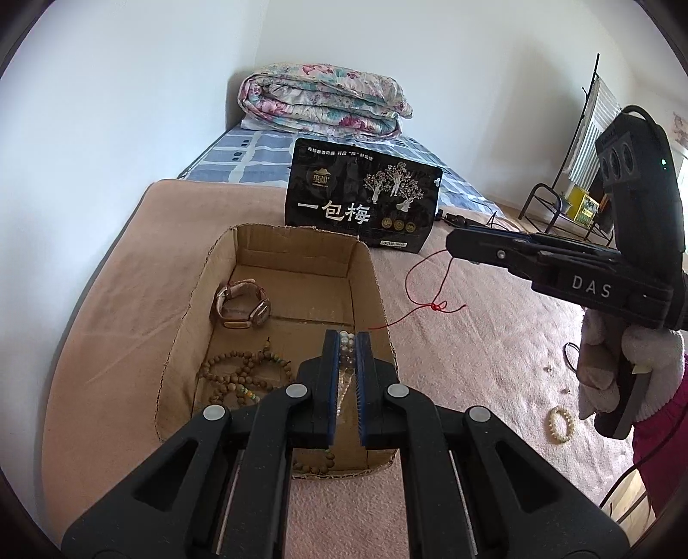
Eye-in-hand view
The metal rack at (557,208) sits 1.445 metres from the camera.
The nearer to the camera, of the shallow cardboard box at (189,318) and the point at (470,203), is the shallow cardboard box at (189,318).
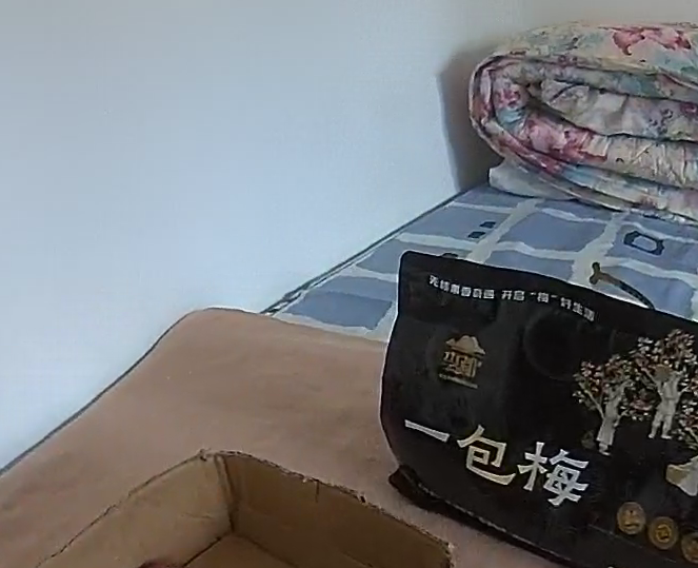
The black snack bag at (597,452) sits 0.310 metres from the camera.
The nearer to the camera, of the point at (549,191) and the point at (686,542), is the point at (686,542).
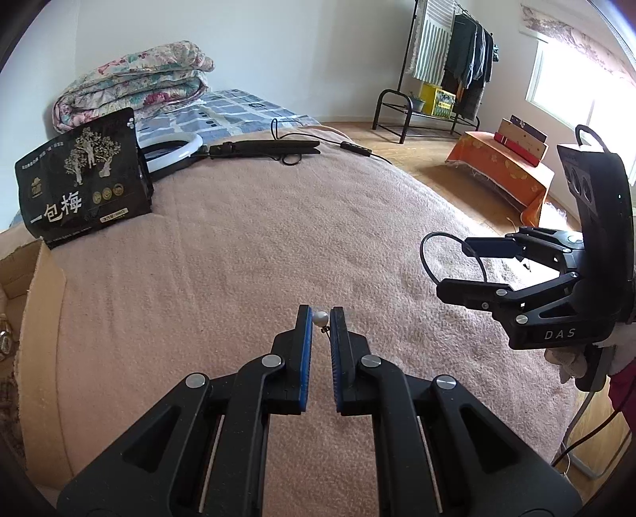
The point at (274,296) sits 0.217 metres from the camera.
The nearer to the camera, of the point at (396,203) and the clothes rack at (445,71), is the point at (396,203).
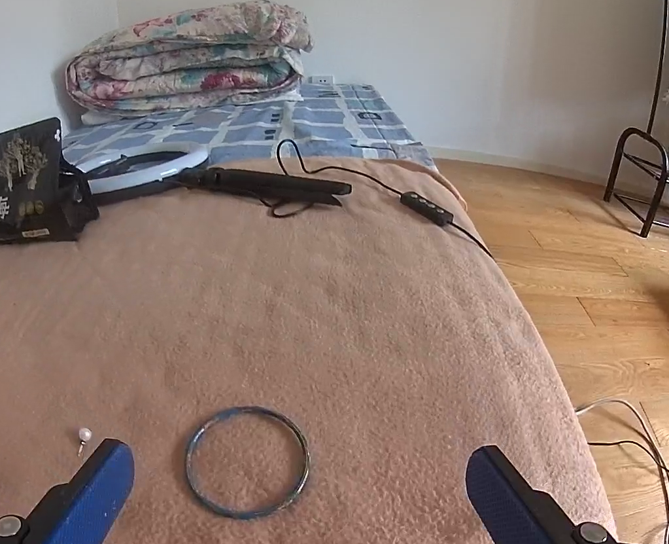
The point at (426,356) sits 0.273 metres from the camera.
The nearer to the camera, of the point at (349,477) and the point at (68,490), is the point at (68,490).
